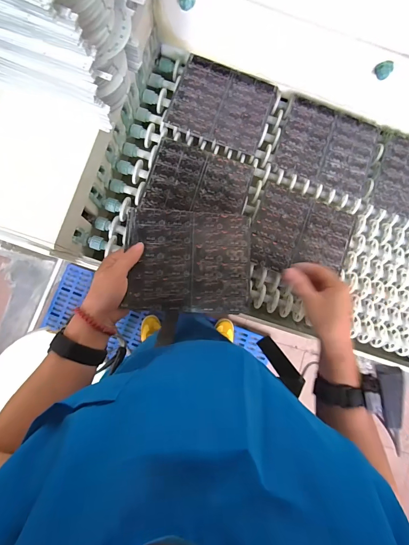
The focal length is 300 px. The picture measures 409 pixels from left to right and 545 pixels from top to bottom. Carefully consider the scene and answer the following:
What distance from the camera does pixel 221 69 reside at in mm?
520

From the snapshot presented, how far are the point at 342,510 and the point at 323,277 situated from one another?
282 millimetres

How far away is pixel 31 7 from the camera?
21.5cm

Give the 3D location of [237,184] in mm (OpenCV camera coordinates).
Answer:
(55, -152, 509)

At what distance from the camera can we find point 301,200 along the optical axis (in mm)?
522

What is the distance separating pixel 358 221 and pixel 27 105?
0.556 metres

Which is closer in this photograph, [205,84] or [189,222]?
[189,222]

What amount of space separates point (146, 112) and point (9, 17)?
294 millimetres

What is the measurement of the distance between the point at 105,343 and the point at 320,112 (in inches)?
21.16

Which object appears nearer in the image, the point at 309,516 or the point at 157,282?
the point at 309,516

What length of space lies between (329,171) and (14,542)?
1.917 feet

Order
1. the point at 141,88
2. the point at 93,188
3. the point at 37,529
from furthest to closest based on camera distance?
the point at 141,88 > the point at 93,188 > the point at 37,529

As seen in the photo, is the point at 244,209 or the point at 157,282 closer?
the point at 157,282

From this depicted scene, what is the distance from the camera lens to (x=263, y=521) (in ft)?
0.605

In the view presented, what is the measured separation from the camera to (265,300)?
518 millimetres

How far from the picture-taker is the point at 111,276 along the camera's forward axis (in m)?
0.391

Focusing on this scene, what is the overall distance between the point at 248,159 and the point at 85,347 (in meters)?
0.409

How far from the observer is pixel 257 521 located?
0.606 feet

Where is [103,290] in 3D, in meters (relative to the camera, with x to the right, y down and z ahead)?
(-0.131, 0.023, 0.385)

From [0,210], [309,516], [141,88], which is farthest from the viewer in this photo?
[141,88]

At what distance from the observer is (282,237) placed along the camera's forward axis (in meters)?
0.512

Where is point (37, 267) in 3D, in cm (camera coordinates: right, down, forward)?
(-80.3, -2.8, 141.5)

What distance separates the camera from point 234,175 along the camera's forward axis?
0.509 m
